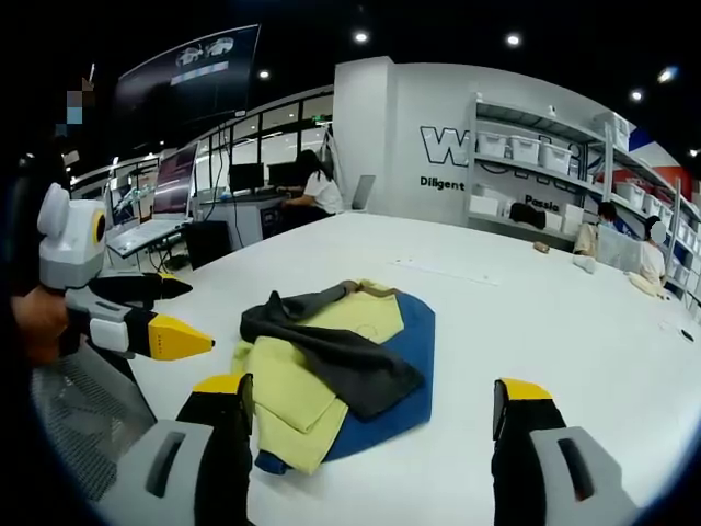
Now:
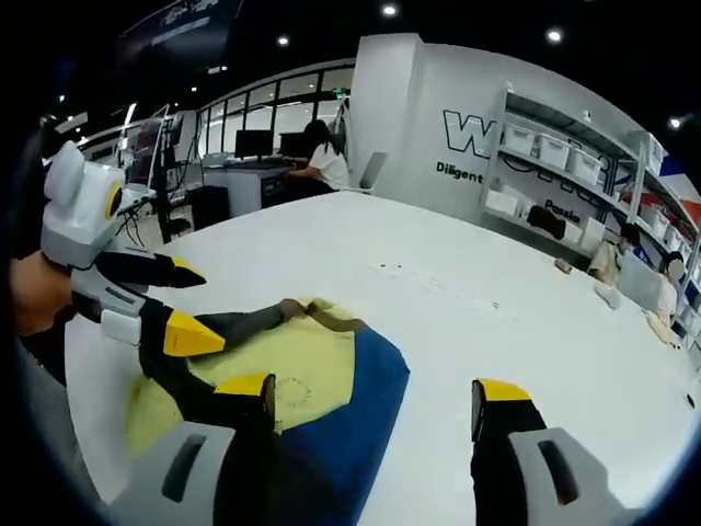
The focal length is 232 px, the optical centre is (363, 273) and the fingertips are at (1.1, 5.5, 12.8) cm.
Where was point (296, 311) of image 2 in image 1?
[352, 288]
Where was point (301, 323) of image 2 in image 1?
[356, 296]
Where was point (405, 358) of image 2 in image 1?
[430, 307]
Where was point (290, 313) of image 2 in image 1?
[350, 289]
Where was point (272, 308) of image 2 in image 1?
[335, 287]
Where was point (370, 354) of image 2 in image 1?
[408, 306]
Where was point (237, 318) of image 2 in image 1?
[310, 297]
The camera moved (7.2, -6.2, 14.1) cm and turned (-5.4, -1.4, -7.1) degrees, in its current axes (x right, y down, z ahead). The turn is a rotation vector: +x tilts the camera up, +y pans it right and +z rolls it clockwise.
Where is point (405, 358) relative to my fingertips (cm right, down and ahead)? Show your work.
Same point in image 1: (430, 307)
Lens distortion: small
Corrected for the turn = (430, 307) rotated by (5.4, 1.4, 7.1) degrees = (432, 293)
Disparity in y = 293 - 358 = -65 px
Pixels from centre = 293 - 273 = 20 px
Depth = (focal length * move down - pixels from centre * move ahead) / disparity = (232 * (-6.2) - 20 * 14.1) / (-65) = (-1438.4 - 282) / (-65) = -1720.4 / (-65) = 26.5 cm
Right of the camera ≈ 5.1 cm
Down from the camera ≈ 10.2 cm
Offset = (right, down, depth) - fingertips = (5.1, 10.2, 26.5) - (1.1, 5.5, 12.8) = (4.0, 4.7, 13.7) cm
Between the fingers? no
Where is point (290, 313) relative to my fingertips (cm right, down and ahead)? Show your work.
Same point in image 1: (350, 289)
Lens distortion: small
Corrected for the turn = (350, 289) rotated by (5.4, 1.4, 7.1) degrees = (355, 266)
Disparity in x = 355 - 290 = 65 px
Pixels from centre = 355 - 363 = -8 px
Depth = (focal length * move right - pixels from centre * move ahead) / disparity = (232 * 7.2 - (-8) * 14.1) / 65 = (1670.4 - (-112.8)) / 65 = 1783.2 / 65 = 27.4 cm
Right of the camera ≈ -9.0 cm
Down from the camera ≈ 5.0 cm
Offset = (right, down, depth) - fingertips = (-9.0, 5.0, 27.4) - (1.1, 5.5, 12.8) = (-10.1, -0.5, 14.6) cm
Between the fingers? no
